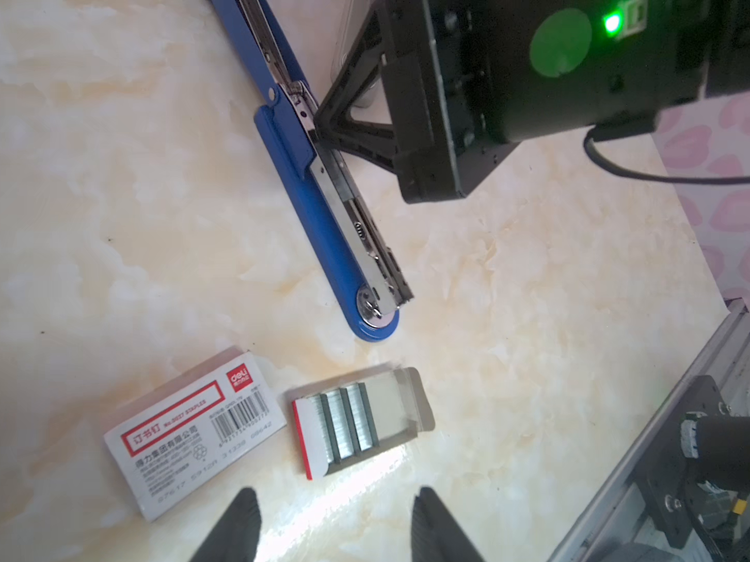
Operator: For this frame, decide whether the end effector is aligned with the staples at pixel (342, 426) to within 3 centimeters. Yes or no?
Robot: No.
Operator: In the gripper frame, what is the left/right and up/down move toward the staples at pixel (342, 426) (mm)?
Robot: Move the gripper 7 millimeters right and 57 millimeters down.
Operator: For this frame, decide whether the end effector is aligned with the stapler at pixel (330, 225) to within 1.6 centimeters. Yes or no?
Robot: No.
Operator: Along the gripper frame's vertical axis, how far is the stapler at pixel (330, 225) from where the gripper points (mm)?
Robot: Shift 36 millimeters up.
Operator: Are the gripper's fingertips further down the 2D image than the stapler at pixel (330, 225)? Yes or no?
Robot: Yes.
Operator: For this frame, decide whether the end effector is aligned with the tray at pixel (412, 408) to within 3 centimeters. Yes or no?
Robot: No.
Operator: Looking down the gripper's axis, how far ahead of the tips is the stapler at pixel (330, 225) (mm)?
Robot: Still 148 millimeters.
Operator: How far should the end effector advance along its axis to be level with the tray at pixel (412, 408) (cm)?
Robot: 10.4 centimeters ahead.
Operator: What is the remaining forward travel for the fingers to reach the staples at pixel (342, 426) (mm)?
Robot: About 87 millimeters along the axis.
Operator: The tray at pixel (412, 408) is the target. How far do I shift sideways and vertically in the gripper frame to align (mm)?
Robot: In gripper coordinates, pointing the fingers straight at the tray at pixel (412, 408) calls for a shift of 50 millimeters right and 60 millimeters down.
